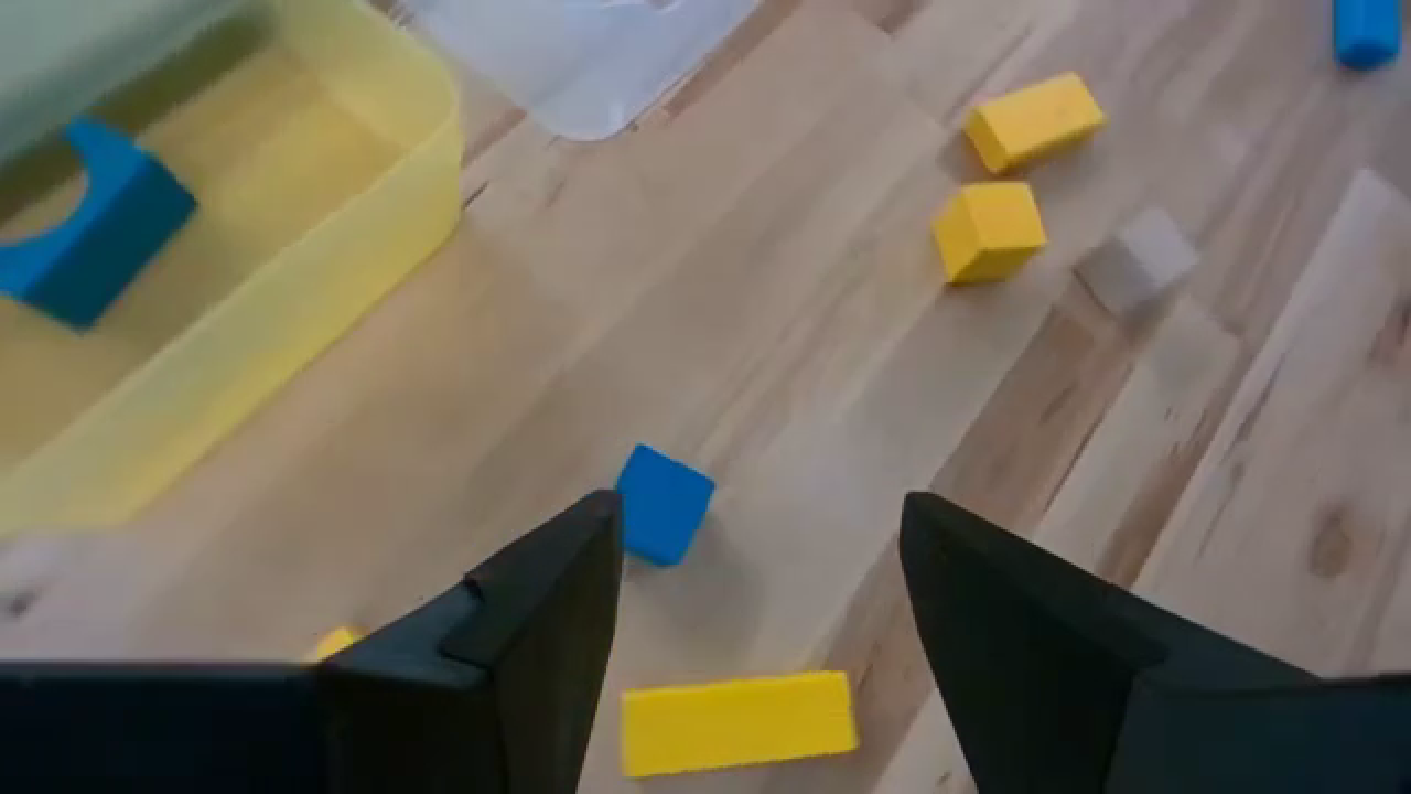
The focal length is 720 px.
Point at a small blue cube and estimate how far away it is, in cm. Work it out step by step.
Position in the image: (664, 488)
Edge pixels: (633, 552), (678, 463)
Apparent size = sqrt((678 - 633)^2 + (552 - 463)^2) = 100 px
Physical size ≈ 3.2 cm
Depth = focal length * physical size / apparent size = 720 * 3.2 / 100 = 23.0 cm
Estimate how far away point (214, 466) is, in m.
0.239
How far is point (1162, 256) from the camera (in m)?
0.294
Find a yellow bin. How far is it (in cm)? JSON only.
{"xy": [311, 144], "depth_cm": 27.7}
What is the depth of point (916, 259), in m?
0.309
